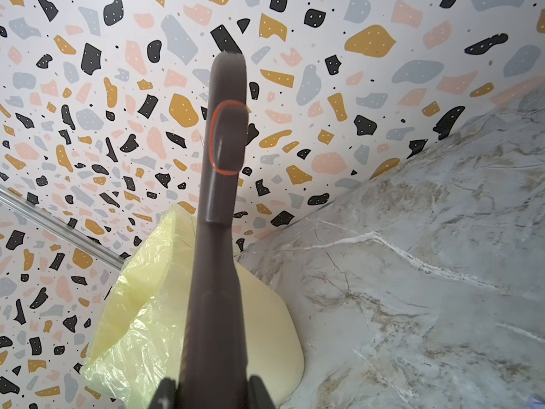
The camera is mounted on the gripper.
| farther from viewpoint the spot at 238,243 vs the spot at 80,7 | The spot at 238,243 |
| the spot at 384,377 camera distance | 402 millimeters |
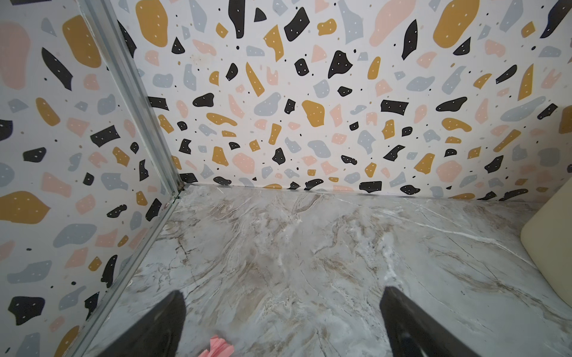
| farther from viewpoint the spot at 361,187 vs the spot at 165,98 | The spot at 361,187 |
| the spot at 202,181 camera distance | 562 millimeters |
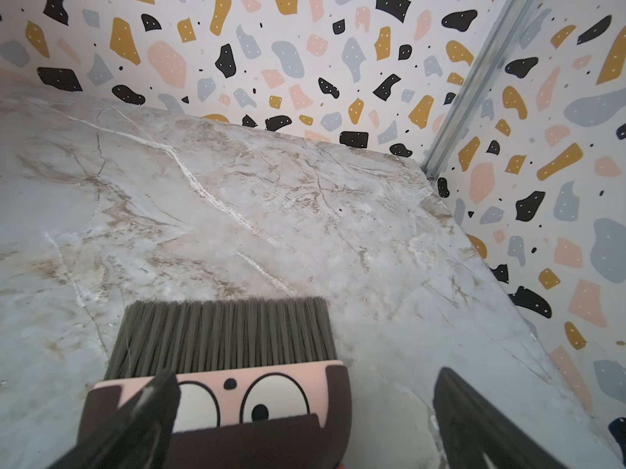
| farther from viewpoint the spot at 369,431 vs the spot at 399,313 | The spot at 399,313 |
| the spot at 156,106 camera distance | 450 millimeters |
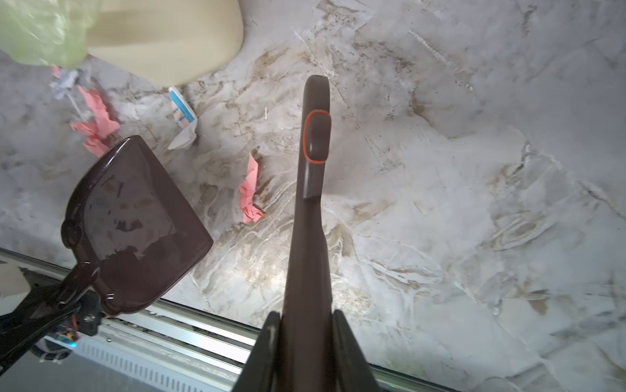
| farther from viewpoint the spot at 382,343 vs the spot at 96,193 | The spot at 382,343 |
| the spot at 550,10 camera distance | 278 millimeters |
